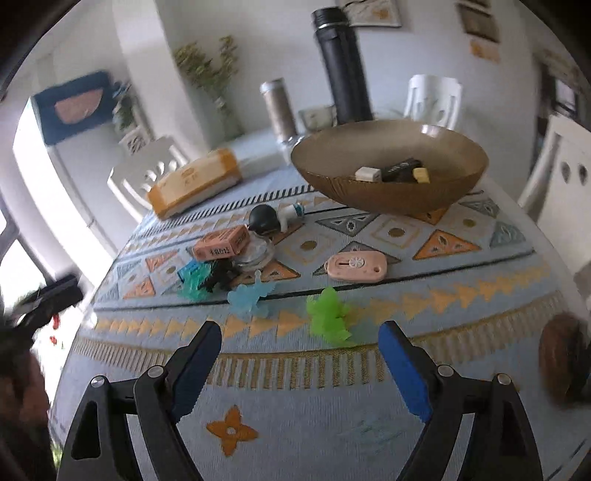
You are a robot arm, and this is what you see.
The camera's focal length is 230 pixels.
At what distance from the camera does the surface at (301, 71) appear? 72.0 cm
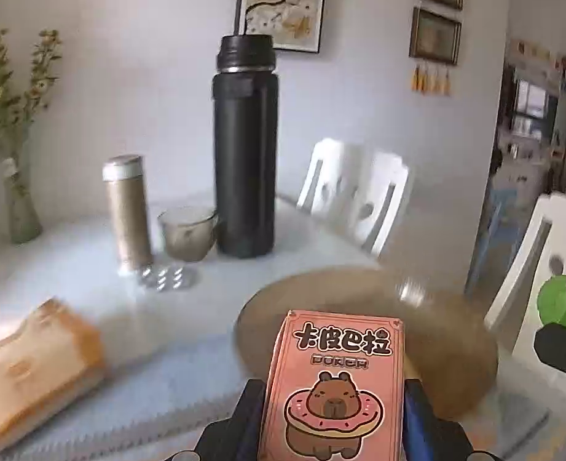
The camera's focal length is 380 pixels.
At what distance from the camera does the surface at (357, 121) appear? 121.3 cm
